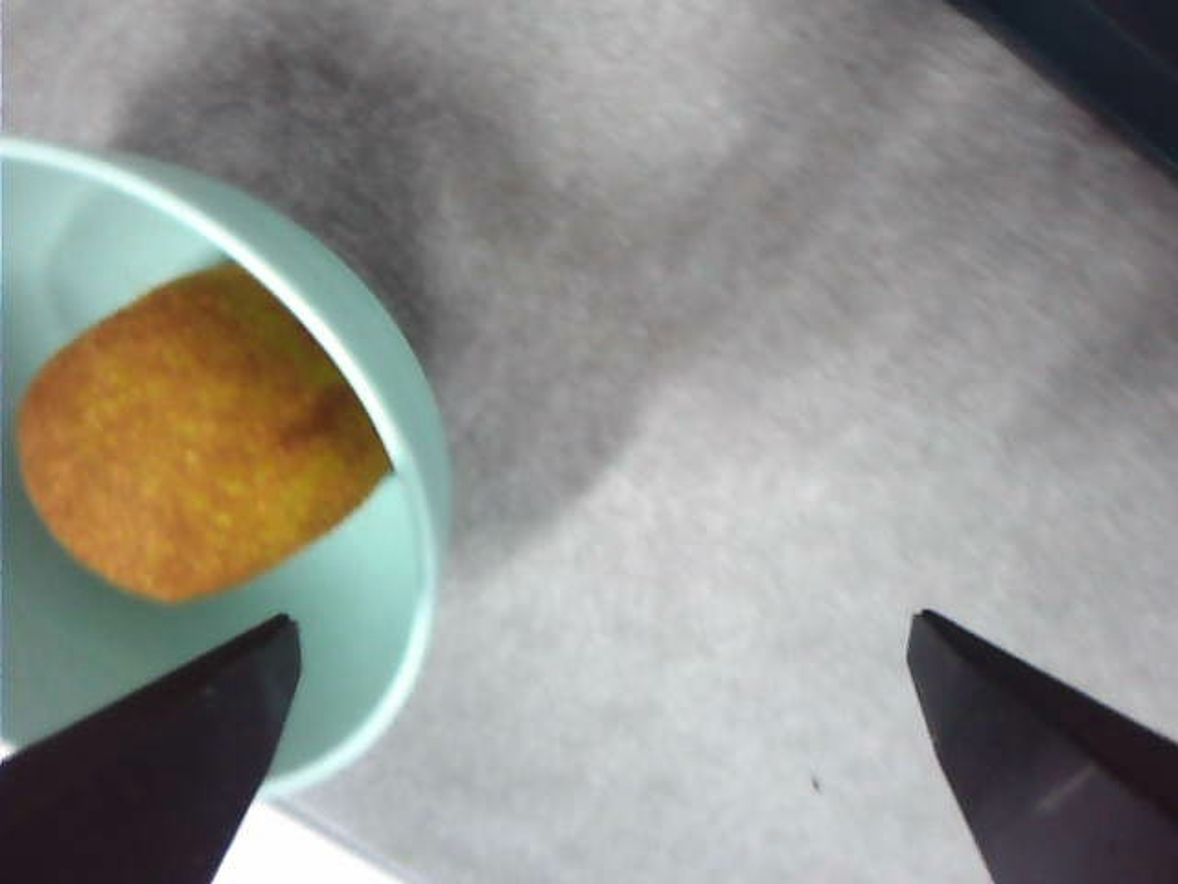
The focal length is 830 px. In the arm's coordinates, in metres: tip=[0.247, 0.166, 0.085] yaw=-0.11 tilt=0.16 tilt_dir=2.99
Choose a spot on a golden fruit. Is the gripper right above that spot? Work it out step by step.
Golden fruit: pixel (194, 433)
Going straight down, the gripper lands at: (654, 473)
Error right in the image ≈ -0.075 m
Error up in the image ≈ 0.021 m
Image right, in the arm's axes = (cos(yaw), sin(yaw)) = (cos(-0.11), sin(-0.11)) = (0.994, -0.110)
Image up, in the arm's axes = (-sin(yaw), cos(yaw)) = (0.110, 0.994)
Move = error right · image right + error up · image up = -0.075 · (0.994, -0.110) + 0.021 · (0.110, 0.994) = (-0.072, 0.029) m
Target = tip + move = (0.247, 0.166) + (-0.072, 0.029) = (0.175, 0.195) m
Distance to move = √((-0.072)² + 0.029²) = 0.078 m
Lined up (within 0.02 m)? 0.078 ≥ 0.02, so no
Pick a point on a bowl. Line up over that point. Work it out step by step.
Bowl: pixel (415, 461)
Going straight down, the gripper lands at: (654, 473)
Error right in the image ≈ -0.033 m
Error up in the image ≈ 0.022 m
Image right, in the arm's axes = (cos(yaw), sin(yaw)) = (cos(-0.11), sin(-0.11)) = (0.994, -0.110)
Image up, in the arm's axes = (-sin(yaw), cos(yaw)) = (0.110, 0.994)
Move = error right · image right + error up · image up = -0.033 · (0.994, -0.110) + 0.022 · (0.110, 0.994) = (-0.030, 0.025) m
Target = tip + move = (0.247, 0.166) + (-0.030, 0.025) = (0.217, 0.191) m
Distance to move = √((-0.030)² + 0.025²) = 0.039 m
Lined up already (within 0.02 m)? 0.039 ≥ 0.02, so no
